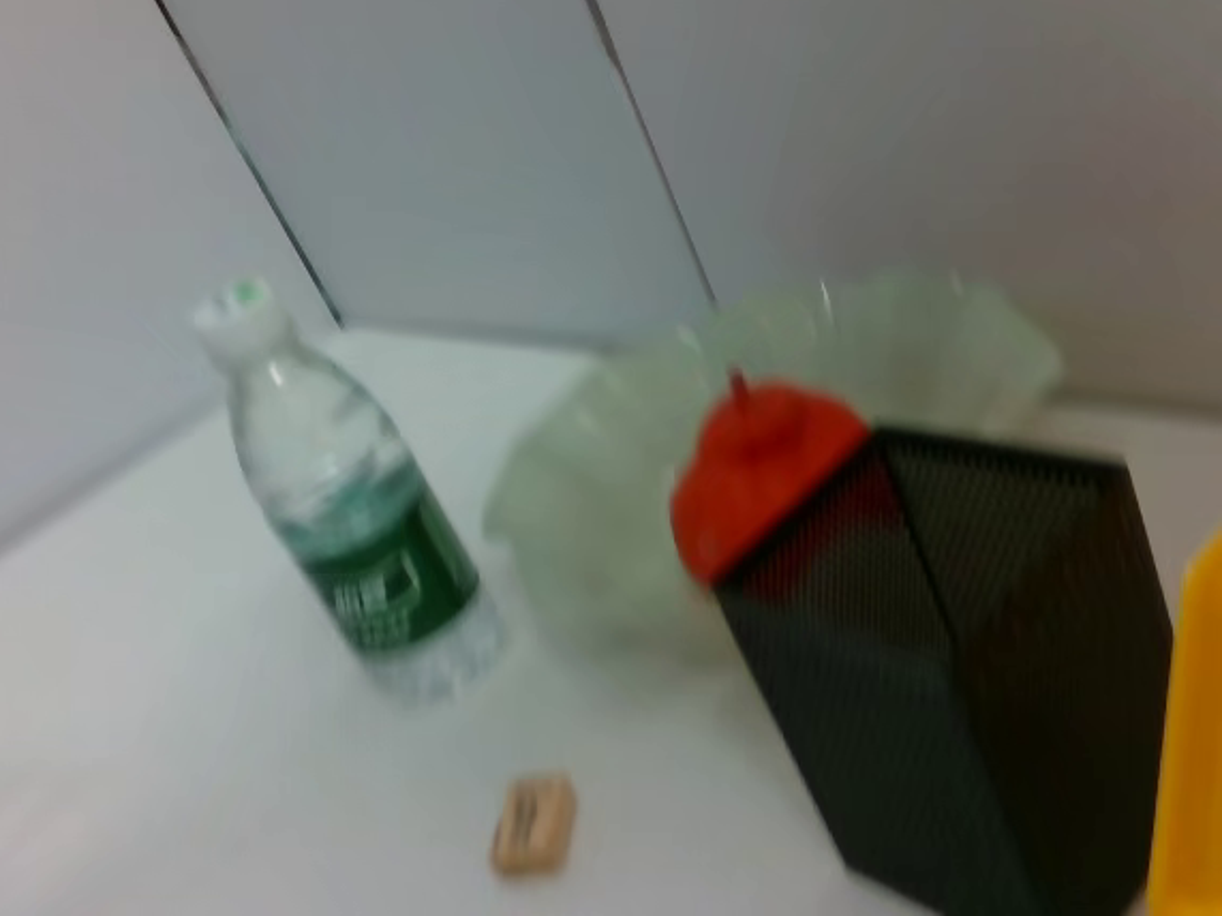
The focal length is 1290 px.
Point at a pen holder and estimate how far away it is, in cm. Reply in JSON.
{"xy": [961, 692], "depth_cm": 26.6}
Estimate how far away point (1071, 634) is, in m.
0.285
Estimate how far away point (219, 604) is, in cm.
66.4
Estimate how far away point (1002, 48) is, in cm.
44.7
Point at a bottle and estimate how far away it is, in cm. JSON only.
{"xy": [330, 471], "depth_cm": 46.8}
